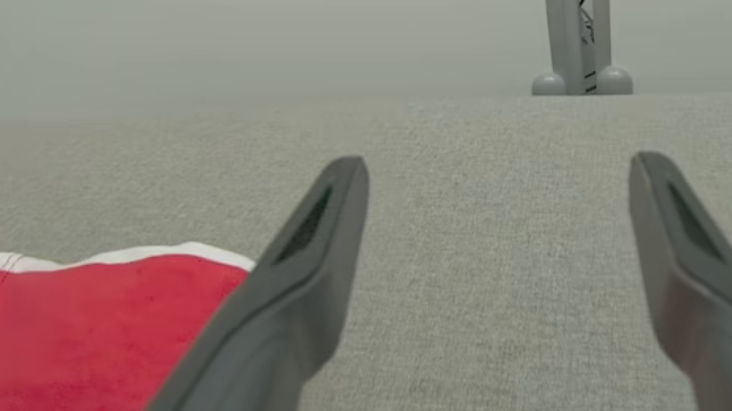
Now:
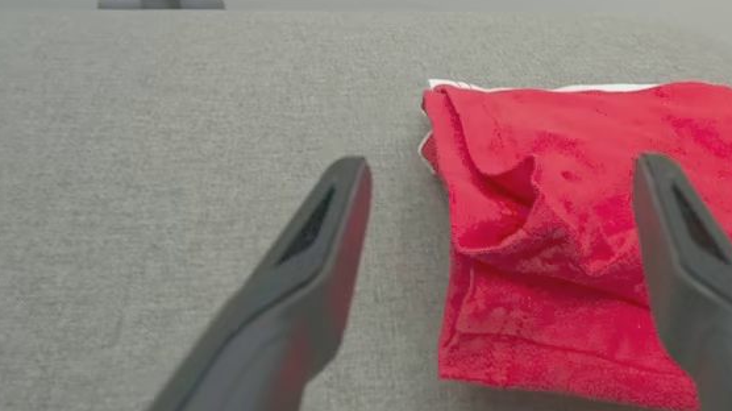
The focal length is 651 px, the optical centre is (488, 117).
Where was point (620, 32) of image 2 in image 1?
out of view
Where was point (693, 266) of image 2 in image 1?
on the gripper
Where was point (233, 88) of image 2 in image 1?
out of view
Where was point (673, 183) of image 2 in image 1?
on the gripper
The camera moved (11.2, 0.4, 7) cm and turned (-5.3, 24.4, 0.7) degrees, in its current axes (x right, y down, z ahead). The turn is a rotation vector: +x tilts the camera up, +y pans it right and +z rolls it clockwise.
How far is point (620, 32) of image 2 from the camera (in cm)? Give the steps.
Same point in image 1: out of view, so can't triangulate
Depth ≈ 40.4 cm
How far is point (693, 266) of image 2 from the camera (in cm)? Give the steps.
Same point in image 1: it moves with the camera, so can't triangulate
Depth ≈ 8.2 cm
